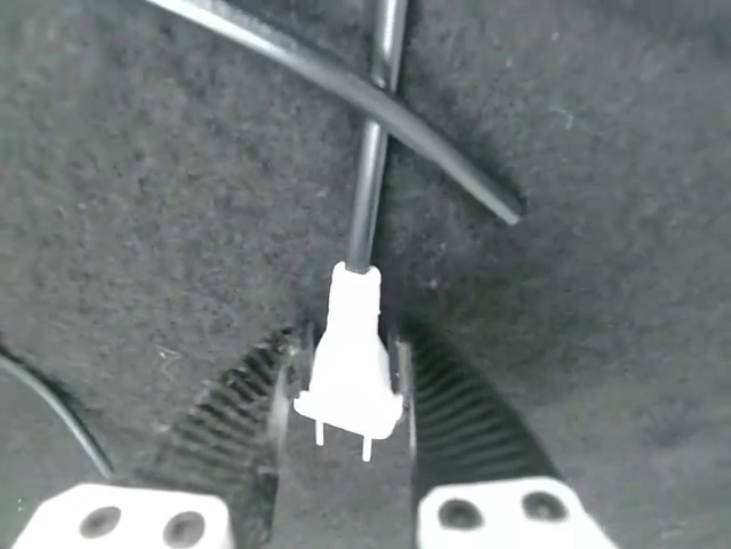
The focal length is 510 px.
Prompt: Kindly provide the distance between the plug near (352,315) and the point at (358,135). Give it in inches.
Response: 1.4 in

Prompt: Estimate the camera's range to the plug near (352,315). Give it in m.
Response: 0.105 m

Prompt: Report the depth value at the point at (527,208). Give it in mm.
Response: 92 mm

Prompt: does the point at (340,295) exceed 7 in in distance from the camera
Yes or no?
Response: no

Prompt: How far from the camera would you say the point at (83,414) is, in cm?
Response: 14.2 cm

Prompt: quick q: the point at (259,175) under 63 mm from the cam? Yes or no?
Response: no

